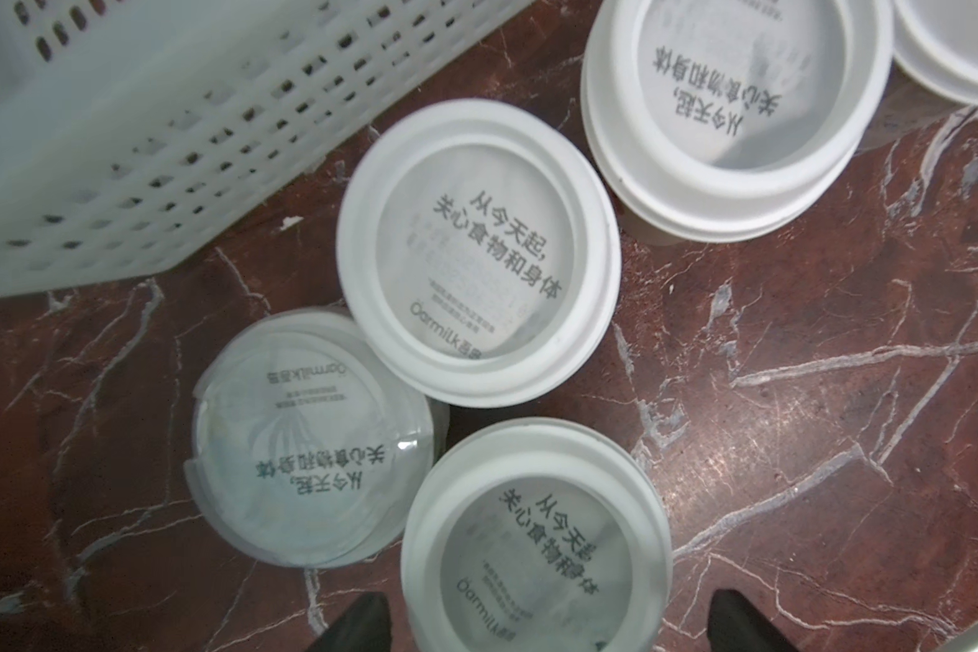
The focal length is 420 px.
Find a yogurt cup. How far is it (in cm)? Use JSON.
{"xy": [476, 221], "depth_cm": 10.8}
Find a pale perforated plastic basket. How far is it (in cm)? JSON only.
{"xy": [136, 115], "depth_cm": 7.5}
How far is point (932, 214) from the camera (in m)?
0.172
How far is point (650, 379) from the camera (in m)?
0.178
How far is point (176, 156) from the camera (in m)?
0.109
